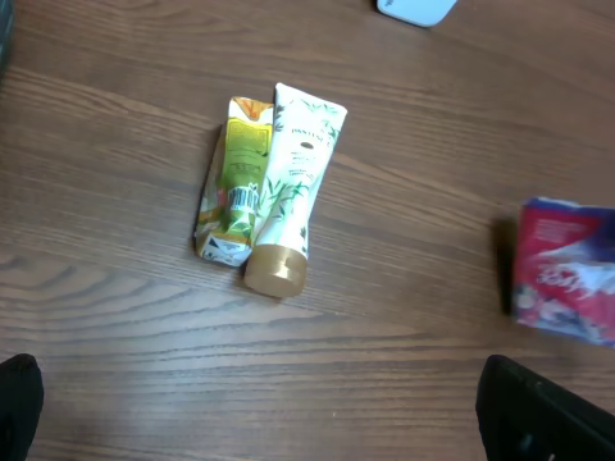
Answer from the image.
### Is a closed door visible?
nope

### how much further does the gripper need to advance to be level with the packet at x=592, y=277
about 22.7 cm

